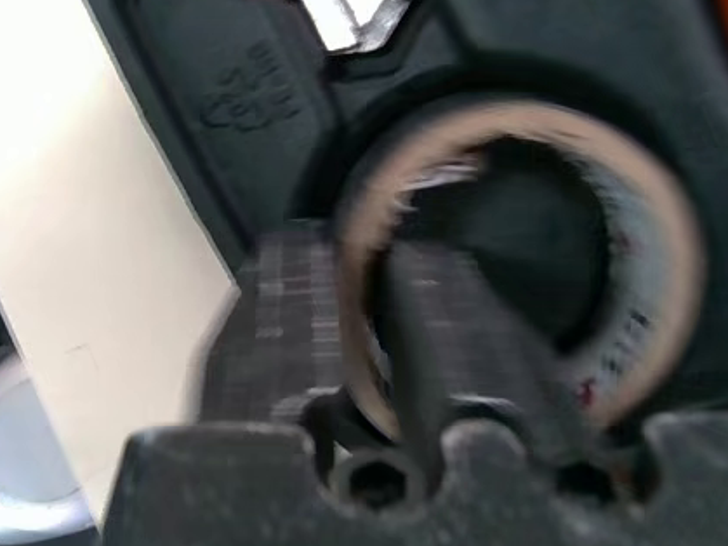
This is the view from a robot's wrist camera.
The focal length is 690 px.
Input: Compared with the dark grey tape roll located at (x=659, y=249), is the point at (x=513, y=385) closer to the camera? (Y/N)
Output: Y
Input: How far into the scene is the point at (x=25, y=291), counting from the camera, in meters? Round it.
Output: 0.15 meters
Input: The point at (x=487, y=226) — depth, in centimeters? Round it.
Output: 11 centimeters
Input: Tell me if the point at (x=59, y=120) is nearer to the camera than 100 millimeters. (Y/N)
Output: N
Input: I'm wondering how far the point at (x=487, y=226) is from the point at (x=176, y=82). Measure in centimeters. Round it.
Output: 6 centimeters
